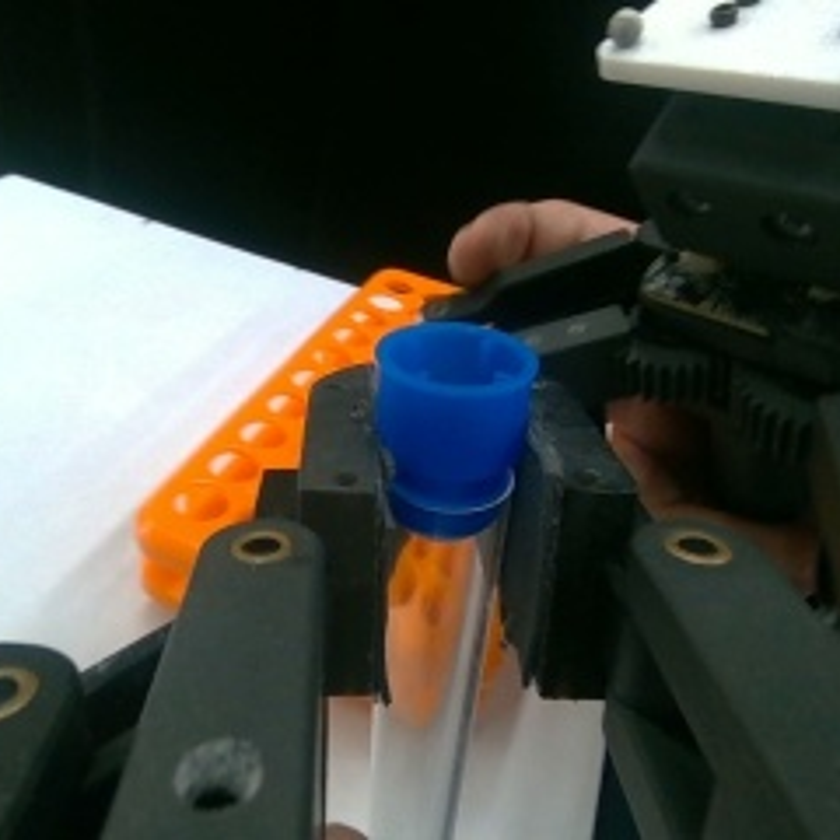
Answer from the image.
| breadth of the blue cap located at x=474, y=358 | 0.7 inches |
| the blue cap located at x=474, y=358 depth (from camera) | 3.8 inches |
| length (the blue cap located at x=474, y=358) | 1.0 inches |
